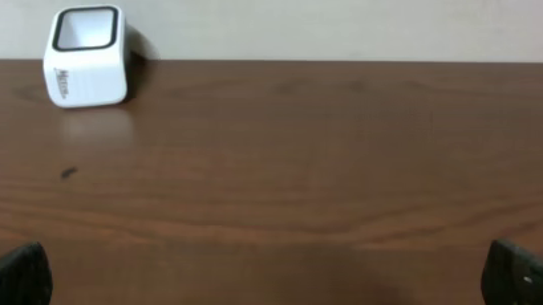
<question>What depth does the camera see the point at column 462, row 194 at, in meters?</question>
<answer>0.373</answer>
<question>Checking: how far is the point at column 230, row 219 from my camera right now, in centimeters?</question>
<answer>34.8</answer>
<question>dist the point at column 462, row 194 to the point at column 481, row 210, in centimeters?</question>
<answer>2.2</answer>
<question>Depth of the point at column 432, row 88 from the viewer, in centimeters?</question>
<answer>53.8</answer>
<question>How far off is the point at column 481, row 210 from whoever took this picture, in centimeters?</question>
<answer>35.6</answer>
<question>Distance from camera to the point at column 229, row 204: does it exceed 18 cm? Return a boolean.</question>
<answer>True</answer>
